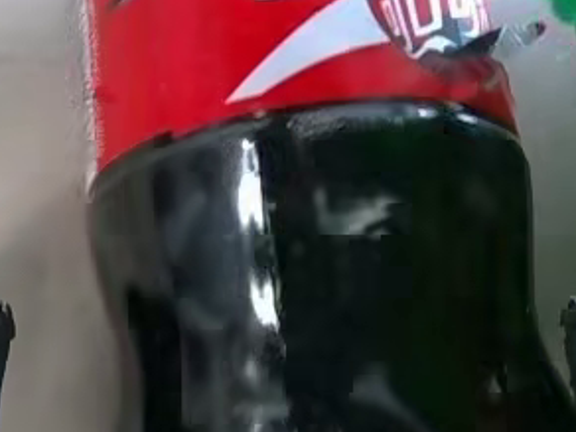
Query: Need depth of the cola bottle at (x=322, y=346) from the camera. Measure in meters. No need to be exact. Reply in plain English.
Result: The camera is 0.08 m from the cola bottle at (x=322, y=346).
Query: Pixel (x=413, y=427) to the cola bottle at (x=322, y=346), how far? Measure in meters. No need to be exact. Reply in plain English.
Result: It comes to 0.01 m.
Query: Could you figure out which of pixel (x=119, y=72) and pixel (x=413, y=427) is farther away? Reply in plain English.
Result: Looks like pixel (x=119, y=72).
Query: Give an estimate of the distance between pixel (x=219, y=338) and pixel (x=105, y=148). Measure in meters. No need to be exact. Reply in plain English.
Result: Estimated: 0.03 m.
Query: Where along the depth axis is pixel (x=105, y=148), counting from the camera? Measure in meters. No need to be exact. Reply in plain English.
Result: Approximately 0.09 m.
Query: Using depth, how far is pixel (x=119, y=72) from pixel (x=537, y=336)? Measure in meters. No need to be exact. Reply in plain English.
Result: About 0.06 m, straight-line.
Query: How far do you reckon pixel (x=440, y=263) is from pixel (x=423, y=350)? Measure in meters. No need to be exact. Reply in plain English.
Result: It comes to 0.01 m.
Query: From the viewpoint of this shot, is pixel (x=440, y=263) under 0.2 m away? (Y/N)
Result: Y.
